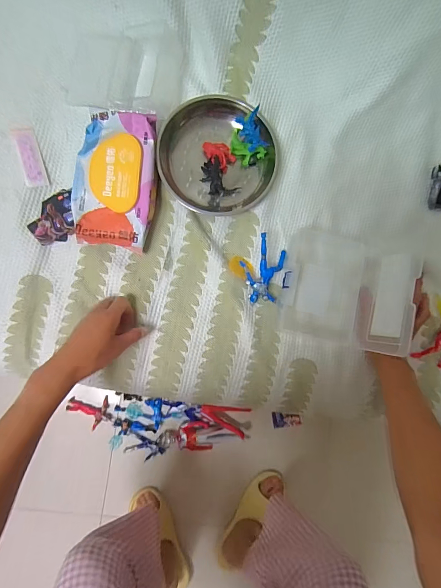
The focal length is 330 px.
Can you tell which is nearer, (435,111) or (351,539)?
(435,111)

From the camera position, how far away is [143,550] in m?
0.634

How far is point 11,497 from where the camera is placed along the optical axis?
1.095 ft

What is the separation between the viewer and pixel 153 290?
1.674ft

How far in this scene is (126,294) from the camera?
50.1cm

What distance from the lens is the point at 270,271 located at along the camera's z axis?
49.7 cm

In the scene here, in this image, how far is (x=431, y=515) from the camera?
12.92 inches

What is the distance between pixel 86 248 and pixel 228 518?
0.842m

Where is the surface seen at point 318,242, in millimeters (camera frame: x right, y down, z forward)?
(160, -85, 534)

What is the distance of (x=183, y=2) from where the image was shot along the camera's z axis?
1.593 ft

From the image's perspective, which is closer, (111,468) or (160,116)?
(160,116)

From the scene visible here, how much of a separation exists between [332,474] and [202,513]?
0.379 m

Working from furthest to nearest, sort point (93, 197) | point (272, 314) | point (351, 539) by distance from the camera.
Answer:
point (351, 539) > point (272, 314) > point (93, 197)

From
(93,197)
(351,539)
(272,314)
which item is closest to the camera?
(93,197)

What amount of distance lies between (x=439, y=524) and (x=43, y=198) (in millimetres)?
647

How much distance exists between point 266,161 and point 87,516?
3.097ft

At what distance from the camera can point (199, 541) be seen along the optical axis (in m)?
0.904

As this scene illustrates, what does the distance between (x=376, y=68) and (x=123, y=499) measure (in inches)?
43.62

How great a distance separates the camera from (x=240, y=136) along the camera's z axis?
1.690ft

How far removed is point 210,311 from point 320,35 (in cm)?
45.1

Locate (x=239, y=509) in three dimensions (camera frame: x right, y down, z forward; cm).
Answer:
(5.3, 59.5, 89.9)

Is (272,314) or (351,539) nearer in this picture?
(272,314)

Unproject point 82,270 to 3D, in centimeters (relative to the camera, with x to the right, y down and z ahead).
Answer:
(-21.6, -3.7, 50.8)
